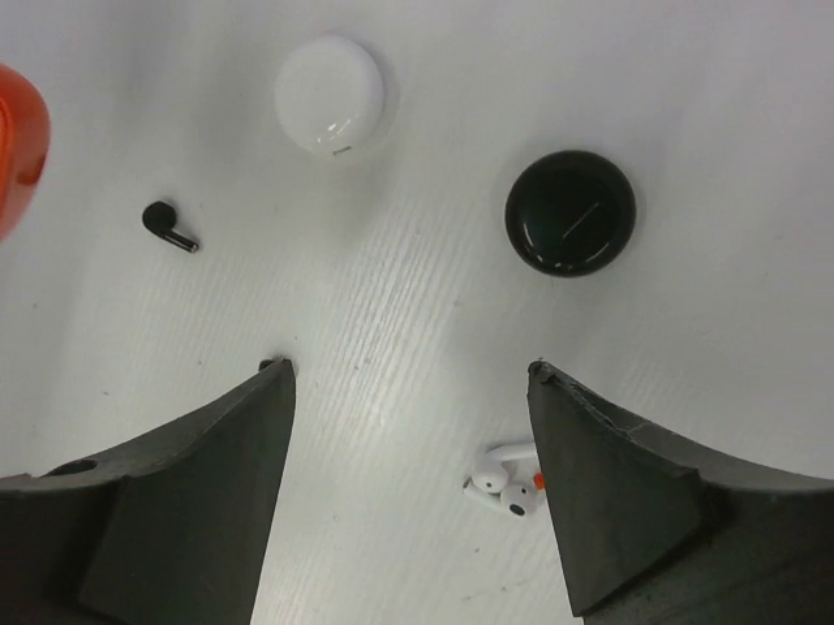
If this image were projected onto a see-through screen, is the orange rounded plastic charging case located at [24, 116] on the right or left for viewers on the projector's side? Return JSON.
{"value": "left"}
Which way must the camera pan, right or left, for the glossy black round puck located at [571, 214] to arrive at the middle of the frame? Return JSON.
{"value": "right"}
If every pixel's x were replaced by width minus x, which side would the glossy black round puck located at [571, 214] land on, right or left? Return JSON.
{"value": "left"}
